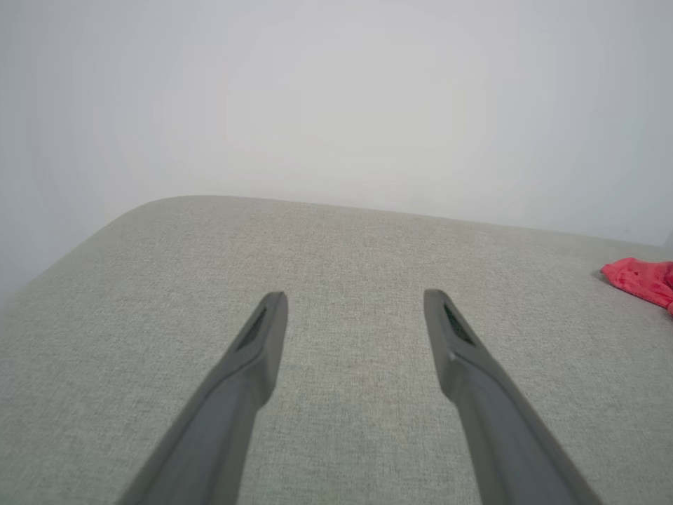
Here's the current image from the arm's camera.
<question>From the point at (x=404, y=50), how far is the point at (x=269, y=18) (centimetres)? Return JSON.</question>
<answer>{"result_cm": 21.5}</answer>
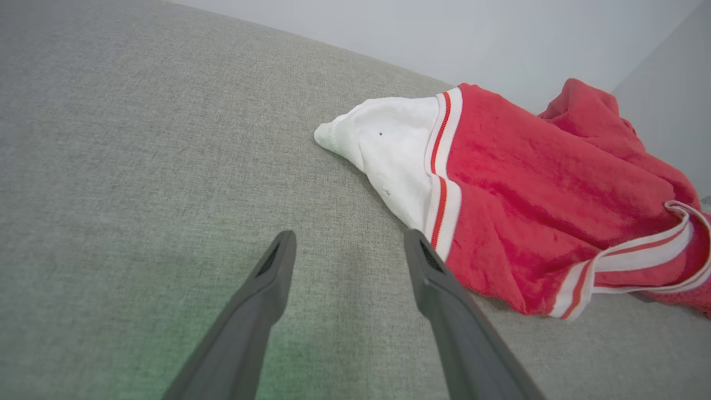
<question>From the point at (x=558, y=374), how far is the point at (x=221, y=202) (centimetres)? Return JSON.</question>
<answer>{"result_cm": 21.3}</answer>
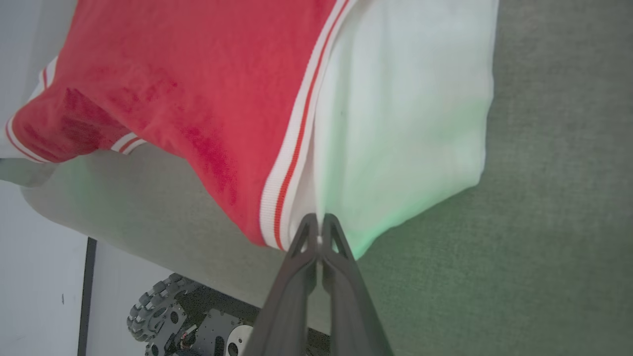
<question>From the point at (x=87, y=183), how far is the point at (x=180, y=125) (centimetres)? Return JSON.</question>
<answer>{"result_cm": 22.1}</answer>
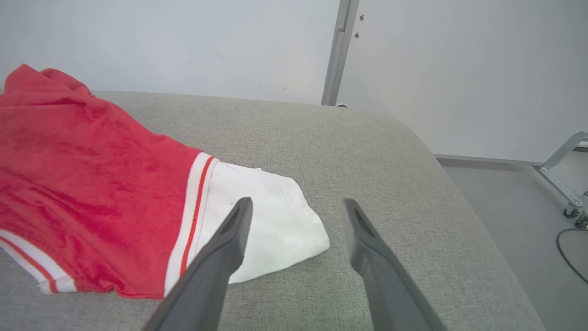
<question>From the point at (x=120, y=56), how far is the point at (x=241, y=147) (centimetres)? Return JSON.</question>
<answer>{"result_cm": 45.1}</answer>
